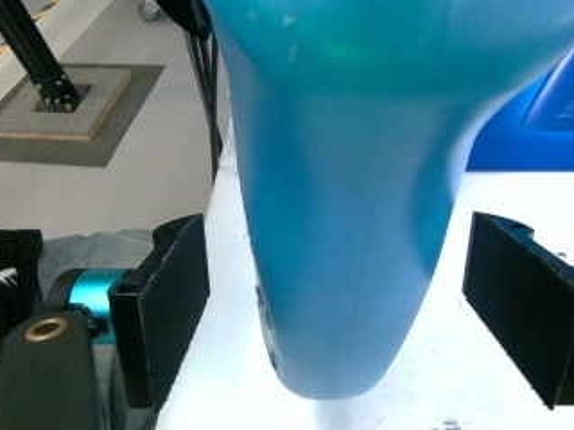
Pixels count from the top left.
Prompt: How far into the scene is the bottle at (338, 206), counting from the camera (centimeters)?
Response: 7.5 cm

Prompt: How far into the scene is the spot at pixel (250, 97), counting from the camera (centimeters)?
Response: 6.6 cm

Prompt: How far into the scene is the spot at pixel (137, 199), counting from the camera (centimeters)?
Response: 121.3 cm

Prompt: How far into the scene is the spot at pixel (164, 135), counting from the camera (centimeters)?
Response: 139.6 cm

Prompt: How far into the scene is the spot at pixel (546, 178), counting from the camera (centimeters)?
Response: 32.3 cm

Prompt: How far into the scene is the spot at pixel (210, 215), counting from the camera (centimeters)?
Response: 31.4 cm

